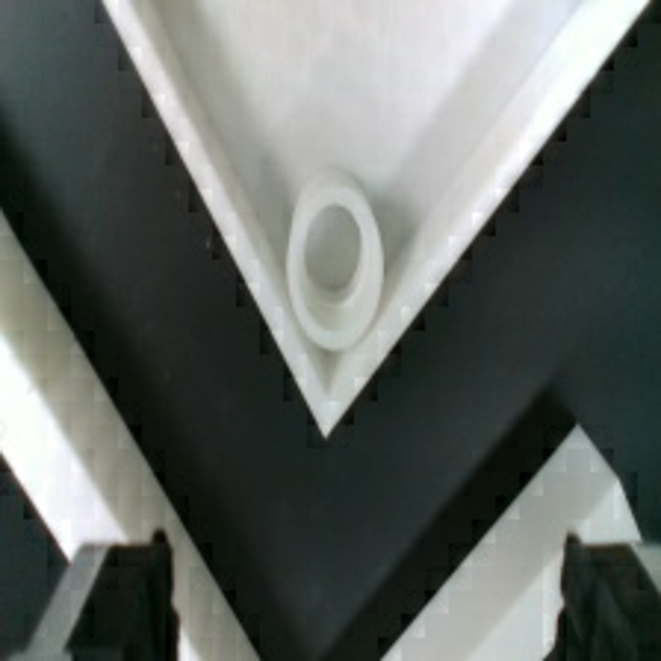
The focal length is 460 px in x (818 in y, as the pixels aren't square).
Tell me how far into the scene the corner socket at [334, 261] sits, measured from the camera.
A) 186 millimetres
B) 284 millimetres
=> A
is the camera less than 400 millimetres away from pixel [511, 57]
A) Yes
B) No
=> A
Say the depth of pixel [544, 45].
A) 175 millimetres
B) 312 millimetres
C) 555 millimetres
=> A
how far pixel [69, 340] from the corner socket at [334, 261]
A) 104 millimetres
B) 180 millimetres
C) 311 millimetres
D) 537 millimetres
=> A
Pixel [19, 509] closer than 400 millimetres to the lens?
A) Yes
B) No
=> A
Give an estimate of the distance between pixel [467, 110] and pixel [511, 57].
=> 19 millimetres
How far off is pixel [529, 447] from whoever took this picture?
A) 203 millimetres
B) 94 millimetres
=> A
